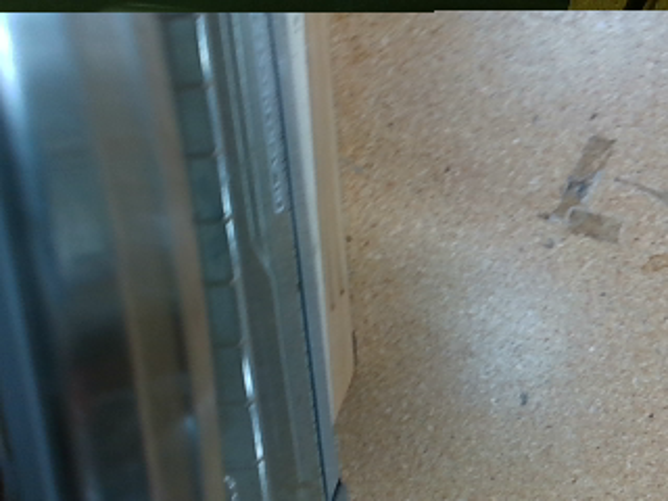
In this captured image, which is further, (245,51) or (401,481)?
(401,481)

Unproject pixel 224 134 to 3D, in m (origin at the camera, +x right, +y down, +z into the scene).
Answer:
(-0.041, -0.039, 0.215)

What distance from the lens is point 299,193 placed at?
23.6 cm

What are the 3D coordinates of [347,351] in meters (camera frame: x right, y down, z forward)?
(0.001, 0.049, 0.308)

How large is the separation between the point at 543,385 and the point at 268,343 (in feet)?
0.496

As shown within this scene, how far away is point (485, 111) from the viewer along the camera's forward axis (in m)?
0.291

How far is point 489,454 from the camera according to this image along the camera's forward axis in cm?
31.8

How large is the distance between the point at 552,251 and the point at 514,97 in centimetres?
7.3

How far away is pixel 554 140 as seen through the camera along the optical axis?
28.9cm

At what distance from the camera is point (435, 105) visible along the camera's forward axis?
0.963ft

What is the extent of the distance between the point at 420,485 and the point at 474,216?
0.460 feet

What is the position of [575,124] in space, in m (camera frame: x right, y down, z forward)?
(0.102, -0.056, 0.286)

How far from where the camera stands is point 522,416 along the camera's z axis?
0.312m

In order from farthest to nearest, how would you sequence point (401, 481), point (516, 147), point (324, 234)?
1. point (401, 481)
2. point (516, 147)
3. point (324, 234)

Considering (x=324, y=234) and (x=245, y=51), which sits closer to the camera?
(x=245, y=51)

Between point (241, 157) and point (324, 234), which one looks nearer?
point (241, 157)

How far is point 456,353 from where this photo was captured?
31.2 centimetres

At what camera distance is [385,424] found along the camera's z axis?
0.324 m

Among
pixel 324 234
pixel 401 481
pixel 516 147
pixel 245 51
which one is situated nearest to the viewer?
pixel 245 51

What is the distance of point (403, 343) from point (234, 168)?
139mm

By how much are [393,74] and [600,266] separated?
130 mm

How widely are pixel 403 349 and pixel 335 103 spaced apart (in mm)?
124

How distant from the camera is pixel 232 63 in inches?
8.39
